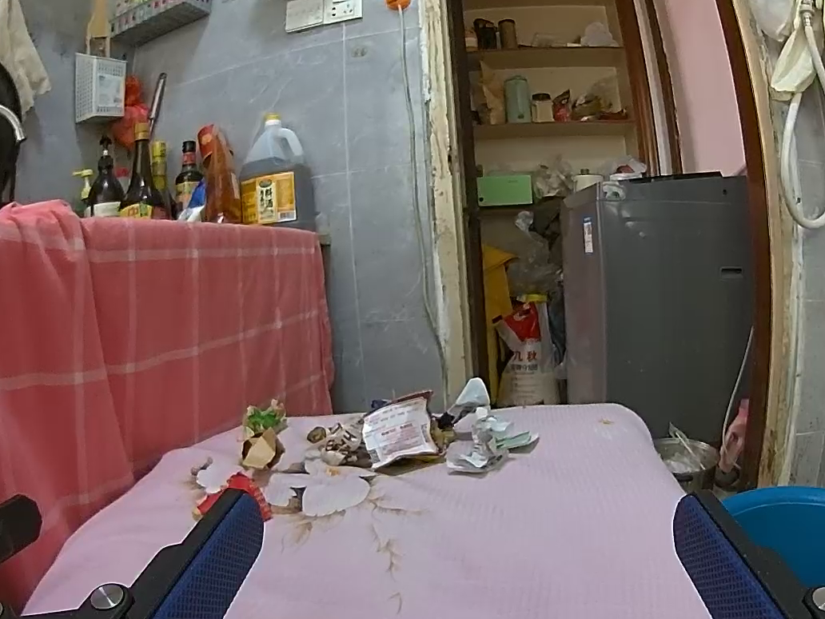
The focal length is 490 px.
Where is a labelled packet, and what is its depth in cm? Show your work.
Location: (399, 439)
Edges: (362, 439), (431, 424)
Apparent size = √((431 − 362)² + (439 − 424)²) = 71 px
Real size ≈ 5.6 cm
Depth = focal length × real size / apparent size = 490 × 5.6 / 71 = 38.6 cm
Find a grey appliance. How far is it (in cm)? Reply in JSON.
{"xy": [655, 288], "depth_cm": 124.5}
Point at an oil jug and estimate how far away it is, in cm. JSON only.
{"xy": [274, 180], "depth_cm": 82.4}
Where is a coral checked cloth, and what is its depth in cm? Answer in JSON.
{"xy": [67, 312], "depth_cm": 29.4}
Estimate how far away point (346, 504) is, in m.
0.310
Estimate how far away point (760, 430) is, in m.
0.979
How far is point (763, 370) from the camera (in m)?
0.965
